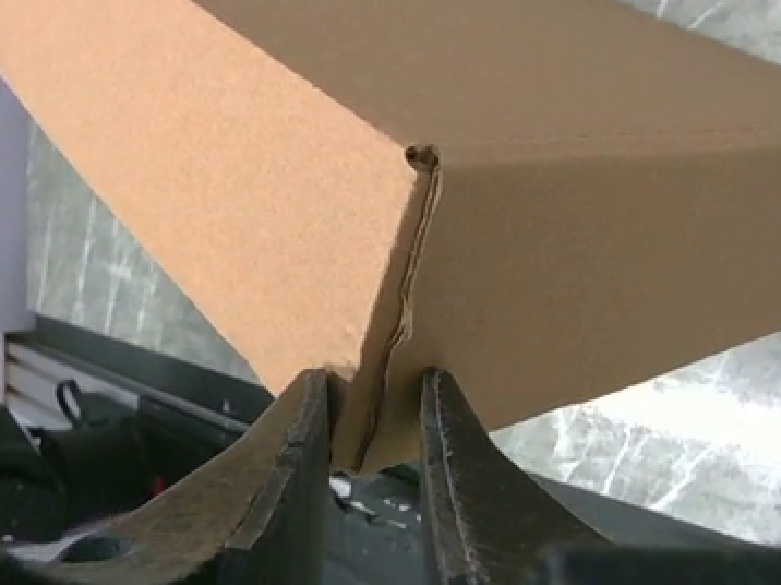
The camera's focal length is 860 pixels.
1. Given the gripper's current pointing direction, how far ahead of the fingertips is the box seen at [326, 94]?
I'd say 0.031 meters.
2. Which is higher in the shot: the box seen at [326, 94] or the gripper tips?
In the shot, the box seen at [326, 94] appears higher than the gripper tips.
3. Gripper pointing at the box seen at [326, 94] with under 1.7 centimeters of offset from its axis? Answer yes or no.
no
